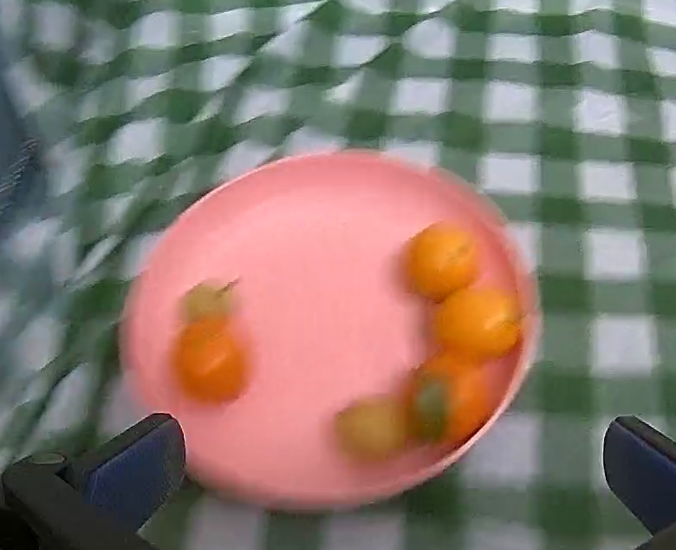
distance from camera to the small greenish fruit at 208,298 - 31.9 cm.
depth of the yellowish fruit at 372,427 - 27.2 cm.
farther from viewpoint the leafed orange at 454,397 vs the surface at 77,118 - The surface at 77,118.
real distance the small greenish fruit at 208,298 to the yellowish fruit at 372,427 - 10.6 cm.
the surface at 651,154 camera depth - 37.6 cm.
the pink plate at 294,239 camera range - 35.7 cm.
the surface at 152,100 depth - 44.2 cm.
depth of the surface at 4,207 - 37.6 cm.
